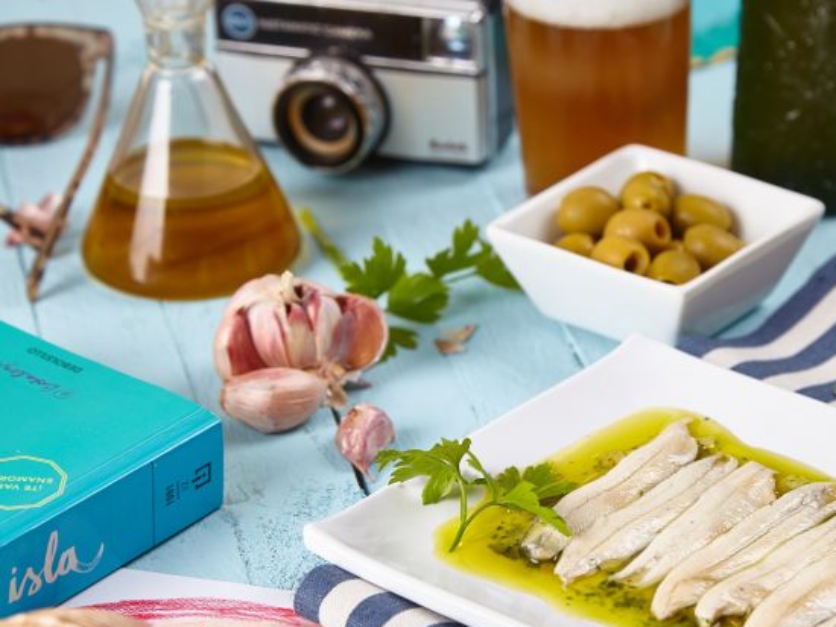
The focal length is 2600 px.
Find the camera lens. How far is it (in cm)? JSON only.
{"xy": [330, 113], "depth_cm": 97.3}
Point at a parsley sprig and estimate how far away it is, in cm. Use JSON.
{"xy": [412, 284], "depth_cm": 87.8}
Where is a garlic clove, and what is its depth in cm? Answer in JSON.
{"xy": [272, 398], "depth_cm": 81.3}
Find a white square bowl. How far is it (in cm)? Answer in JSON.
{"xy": [648, 296], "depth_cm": 84.3}
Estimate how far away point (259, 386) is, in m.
0.813
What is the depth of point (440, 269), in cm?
89.5
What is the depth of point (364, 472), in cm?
80.8
